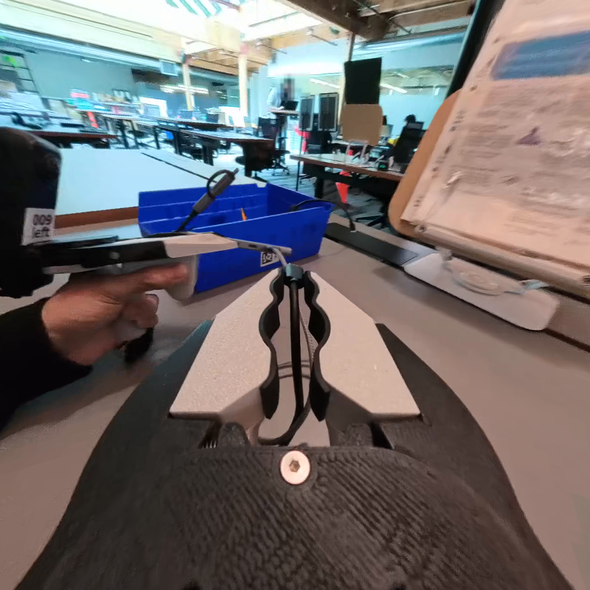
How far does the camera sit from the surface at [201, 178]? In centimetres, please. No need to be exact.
about 94 cm
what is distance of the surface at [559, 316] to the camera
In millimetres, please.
about 403 mm
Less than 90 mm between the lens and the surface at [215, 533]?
yes
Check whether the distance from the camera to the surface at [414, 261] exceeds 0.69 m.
no
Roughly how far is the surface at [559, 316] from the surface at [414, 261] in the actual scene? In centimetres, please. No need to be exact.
about 24 cm
